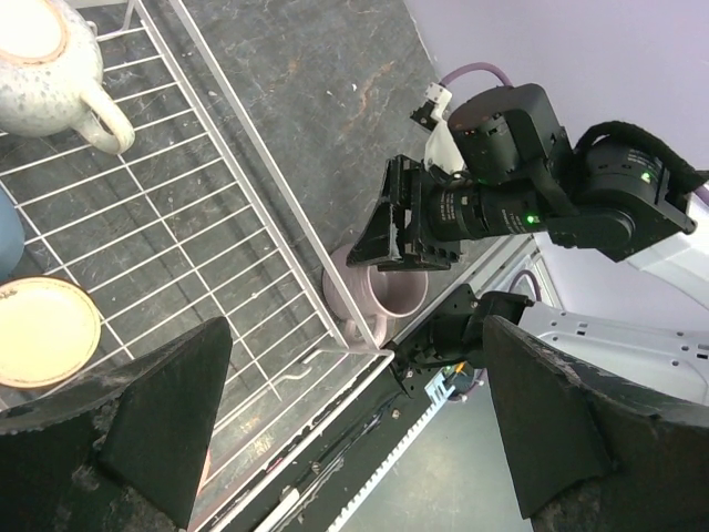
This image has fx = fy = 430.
What's the sideways correction so the jaws line up with the blue tumbler seen at column 6, row 243? Answer in cm.
Answer: 21.4 to the left
